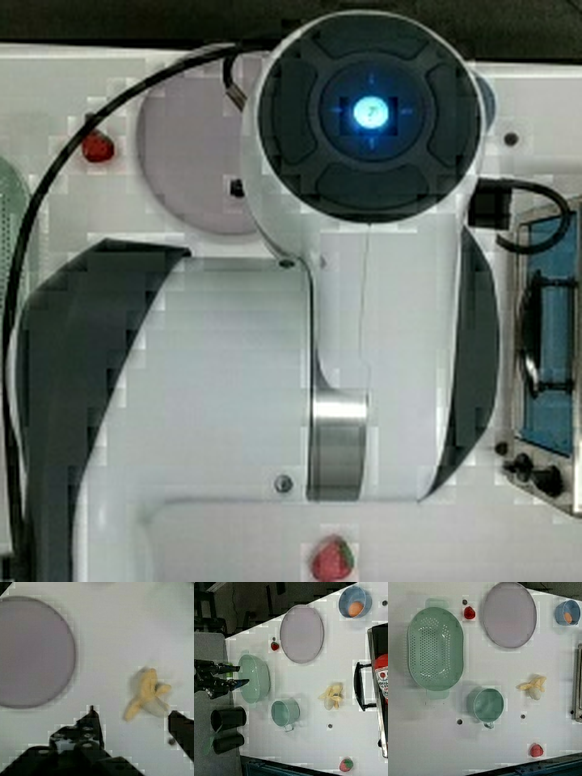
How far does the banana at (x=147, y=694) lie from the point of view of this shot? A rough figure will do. 0.56 meters
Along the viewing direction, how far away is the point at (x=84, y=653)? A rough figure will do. 0.55 meters
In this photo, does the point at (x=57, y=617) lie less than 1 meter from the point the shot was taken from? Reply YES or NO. YES
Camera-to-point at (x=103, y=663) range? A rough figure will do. 0.55 meters
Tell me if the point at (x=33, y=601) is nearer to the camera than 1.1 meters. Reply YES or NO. YES
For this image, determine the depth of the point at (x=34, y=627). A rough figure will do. 0.53 meters
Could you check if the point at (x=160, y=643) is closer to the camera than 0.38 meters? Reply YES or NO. NO
